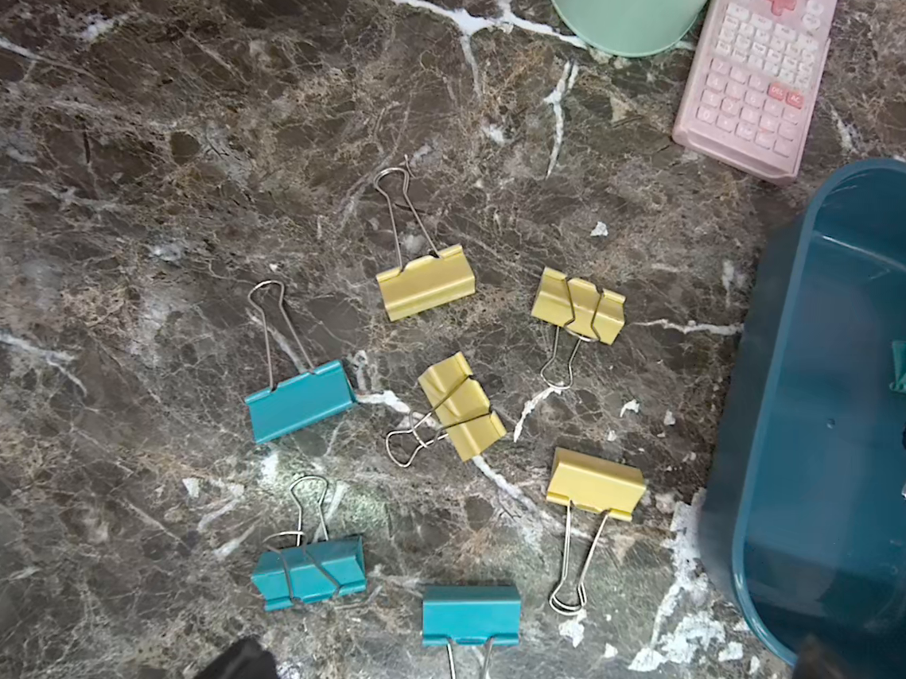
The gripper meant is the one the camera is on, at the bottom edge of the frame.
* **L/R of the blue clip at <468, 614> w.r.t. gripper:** left
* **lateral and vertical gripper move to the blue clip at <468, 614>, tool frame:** 0.031 m left, 0.147 m down
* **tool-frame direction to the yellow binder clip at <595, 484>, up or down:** down
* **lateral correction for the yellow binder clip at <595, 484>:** right
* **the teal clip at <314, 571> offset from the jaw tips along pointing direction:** 0.133 m
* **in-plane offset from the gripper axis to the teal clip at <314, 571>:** 0.106 m left, 0.118 m down
